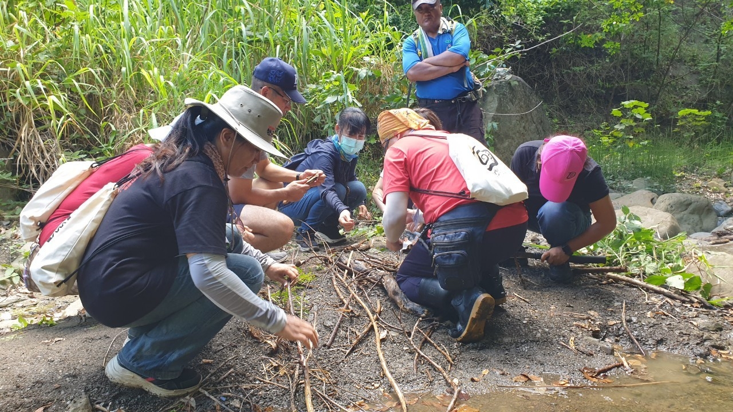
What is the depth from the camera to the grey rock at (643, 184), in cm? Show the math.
Opposite edges: (631, 185), (651, 183)
Real size across the line of sight ~ 26.4 cm
Size in pixels = sqrt((651 - 631)**2 + (185 - 183)**2) = 20 px
Focal length ~ 530 px
Distance from the camera = focal length * real size / size in pixels = 530 * 26.4 / 20 = 699.6 cm
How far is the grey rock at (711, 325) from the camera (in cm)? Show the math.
Opposite edges: (697, 324), (723, 326)
Real size across the line of sight ~ 14.8 cm
Size in pixels = sqrt((723 - 697)**2 + (326 - 324)**2) = 26 px
Distance from the camera = focal length * real size / size in pixels = 530 * 14.8 / 26 = 301.7 cm
